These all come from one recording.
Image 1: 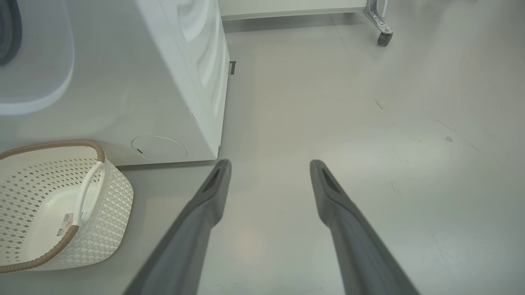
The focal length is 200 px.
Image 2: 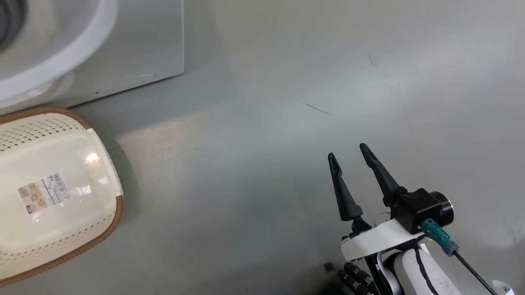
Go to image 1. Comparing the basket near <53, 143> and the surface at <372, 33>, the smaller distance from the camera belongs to the basket near <53, 143>.
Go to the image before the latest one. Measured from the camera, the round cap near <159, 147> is 420 mm away.
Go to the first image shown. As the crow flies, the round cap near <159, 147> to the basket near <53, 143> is 197 mm.
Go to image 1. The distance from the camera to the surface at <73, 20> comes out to 210 mm.
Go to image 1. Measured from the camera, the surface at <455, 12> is 918 mm away.
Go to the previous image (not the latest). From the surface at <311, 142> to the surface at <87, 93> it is 454 mm.
